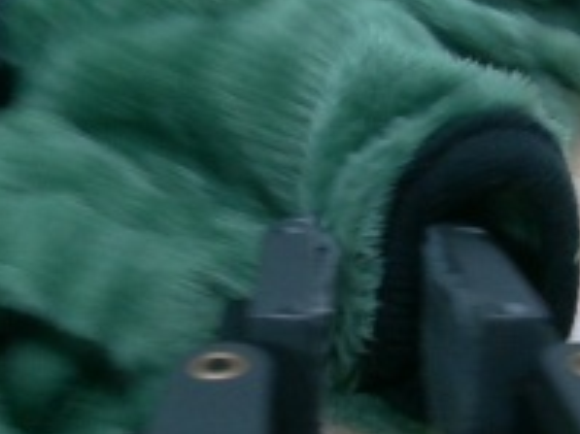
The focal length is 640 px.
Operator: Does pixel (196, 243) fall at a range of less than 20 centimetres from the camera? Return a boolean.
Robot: True
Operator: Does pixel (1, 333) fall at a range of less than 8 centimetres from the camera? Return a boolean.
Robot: False
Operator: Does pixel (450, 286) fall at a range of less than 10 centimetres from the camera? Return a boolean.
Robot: True
